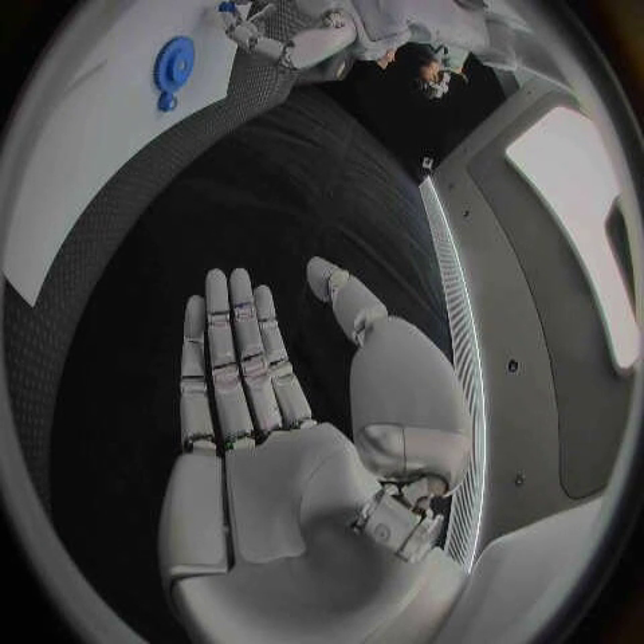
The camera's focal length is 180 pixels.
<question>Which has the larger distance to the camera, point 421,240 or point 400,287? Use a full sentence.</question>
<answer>Between point 421,240 and point 400,287, the one lying at greater depth is point 421,240.</answer>
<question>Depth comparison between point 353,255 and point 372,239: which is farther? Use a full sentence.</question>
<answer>When point 353,255 and point 372,239 are compared by camera distance, the farther is point 372,239.</answer>
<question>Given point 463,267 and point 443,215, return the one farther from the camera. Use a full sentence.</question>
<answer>Comparing point 443,215 and point 463,267, the more distant object is point 443,215.</answer>
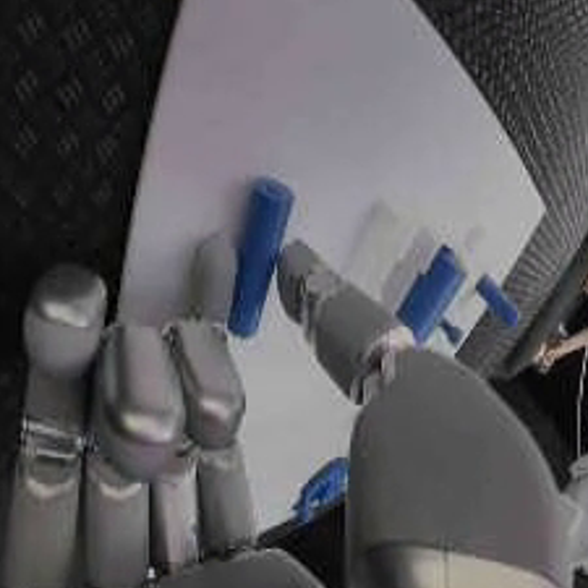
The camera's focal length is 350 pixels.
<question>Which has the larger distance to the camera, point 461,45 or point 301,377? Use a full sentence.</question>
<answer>Between point 461,45 and point 301,377, the one lying at greater depth is point 301,377.</answer>
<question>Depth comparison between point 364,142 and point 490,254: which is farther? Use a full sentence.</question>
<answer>When point 364,142 and point 490,254 are compared by camera distance, the farther is point 490,254.</answer>
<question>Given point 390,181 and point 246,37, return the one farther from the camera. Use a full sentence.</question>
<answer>Comparing point 246,37 and point 390,181, the more distant object is point 390,181.</answer>
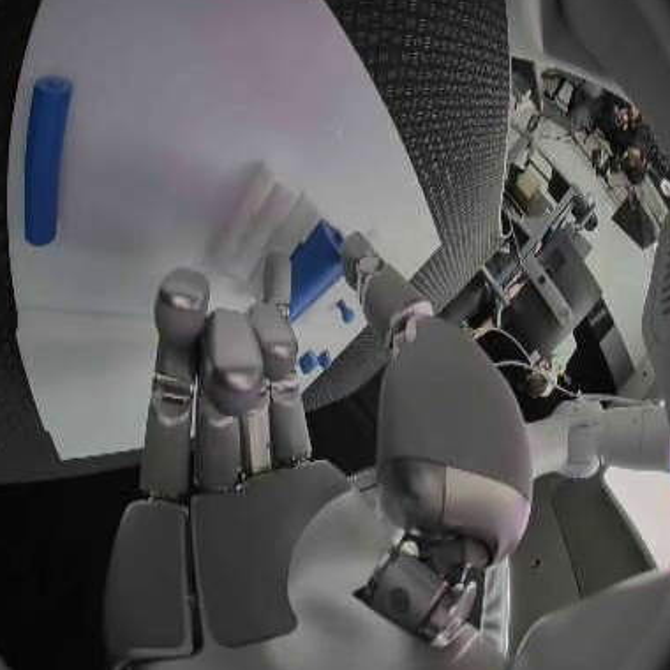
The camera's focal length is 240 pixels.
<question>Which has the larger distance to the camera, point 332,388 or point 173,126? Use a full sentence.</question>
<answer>Between point 332,388 and point 173,126, the one lying at greater depth is point 332,388.</answer>
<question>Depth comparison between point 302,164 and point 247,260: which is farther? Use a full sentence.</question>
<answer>When point 302,164 and point 247,260 are compared by camera distance, the farther is point 247,260.</answer>
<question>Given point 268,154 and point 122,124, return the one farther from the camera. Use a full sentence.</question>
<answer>Comparing point 122,124 and point 268,154, the more distant object is point 268,154.</answer>
